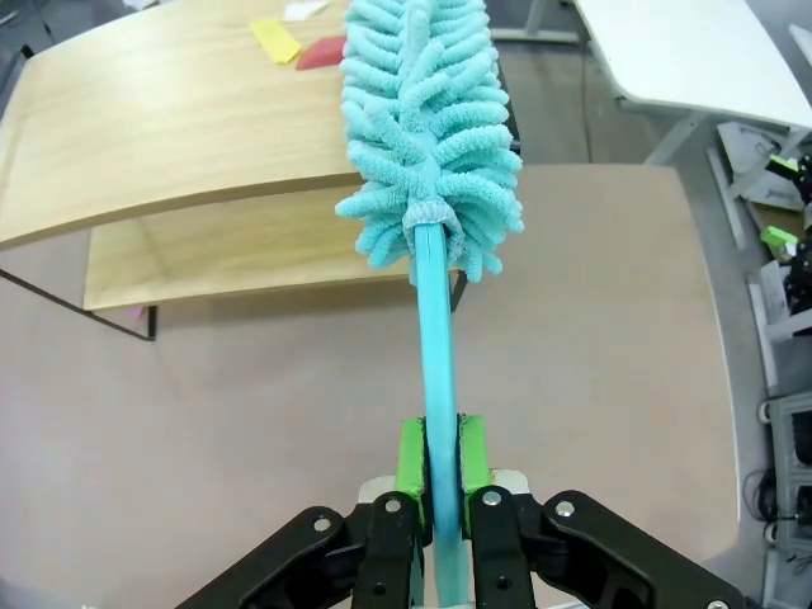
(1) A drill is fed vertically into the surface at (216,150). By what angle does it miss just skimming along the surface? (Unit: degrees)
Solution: 90°
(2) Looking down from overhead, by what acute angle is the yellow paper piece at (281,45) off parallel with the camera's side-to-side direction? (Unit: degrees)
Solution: 57°
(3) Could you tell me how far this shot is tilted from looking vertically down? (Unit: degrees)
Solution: 14°
